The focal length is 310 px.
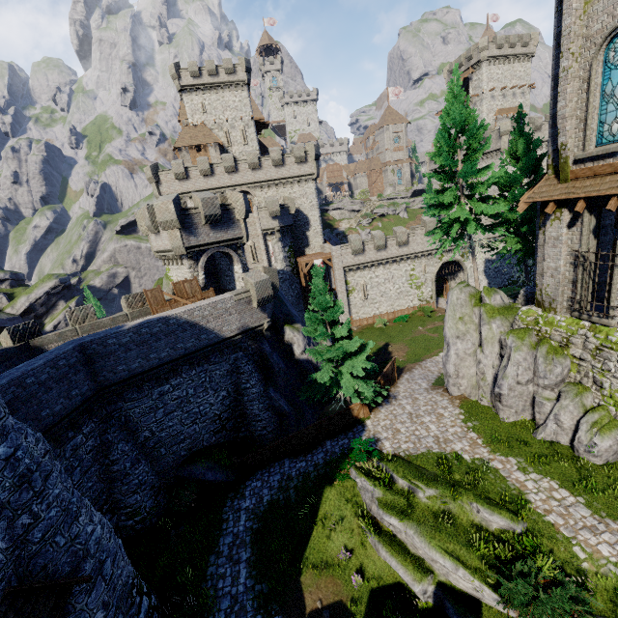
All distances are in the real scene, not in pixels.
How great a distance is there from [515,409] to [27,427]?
2073cm

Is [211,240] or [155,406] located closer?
[155,406]

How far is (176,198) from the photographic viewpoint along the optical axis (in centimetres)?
2078

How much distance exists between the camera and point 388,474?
14383mm

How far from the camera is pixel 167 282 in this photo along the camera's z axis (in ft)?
137

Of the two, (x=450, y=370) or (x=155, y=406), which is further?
(x=450, y=370)

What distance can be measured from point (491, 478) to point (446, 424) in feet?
13.0

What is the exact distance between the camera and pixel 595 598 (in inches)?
372

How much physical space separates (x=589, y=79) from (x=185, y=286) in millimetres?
23189

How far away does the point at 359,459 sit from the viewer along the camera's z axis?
49.9 ft

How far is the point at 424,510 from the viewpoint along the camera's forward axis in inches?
484

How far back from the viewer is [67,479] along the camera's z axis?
10609mm

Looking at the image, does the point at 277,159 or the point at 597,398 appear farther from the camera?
the point at 277,159

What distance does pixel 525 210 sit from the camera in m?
21.1

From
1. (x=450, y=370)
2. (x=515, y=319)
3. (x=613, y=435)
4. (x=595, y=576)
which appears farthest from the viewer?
(x=450, y=370)

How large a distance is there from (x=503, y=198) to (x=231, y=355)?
73.9 ft

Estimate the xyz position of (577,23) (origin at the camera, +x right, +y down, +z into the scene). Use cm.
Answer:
(1056, -1120, 1213)

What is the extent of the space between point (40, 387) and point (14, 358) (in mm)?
5207

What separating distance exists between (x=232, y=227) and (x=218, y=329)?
873 cm

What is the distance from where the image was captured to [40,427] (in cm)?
1235

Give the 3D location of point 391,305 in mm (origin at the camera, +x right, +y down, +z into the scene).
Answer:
(11155, -457, 41750)

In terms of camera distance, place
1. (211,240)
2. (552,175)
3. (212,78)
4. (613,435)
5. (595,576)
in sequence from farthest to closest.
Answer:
(212,78) > (211,240) > (552,175) > (613,435) > (595,576)

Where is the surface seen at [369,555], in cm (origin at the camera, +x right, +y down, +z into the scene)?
(255, 1043, 1306)
